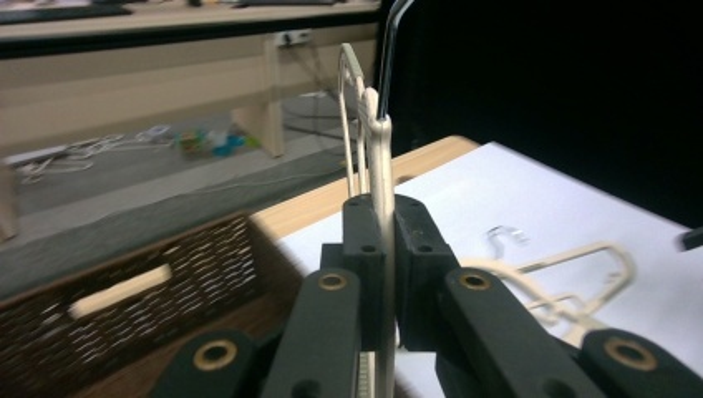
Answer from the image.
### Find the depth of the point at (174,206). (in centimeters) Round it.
154 centimeters.

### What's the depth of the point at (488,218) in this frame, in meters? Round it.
0.58 meters.

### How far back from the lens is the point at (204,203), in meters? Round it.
1.56 meters.

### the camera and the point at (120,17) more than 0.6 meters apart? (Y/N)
Y.

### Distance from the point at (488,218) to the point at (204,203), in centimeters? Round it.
130 centimeters.

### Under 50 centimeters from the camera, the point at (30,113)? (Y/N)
N.

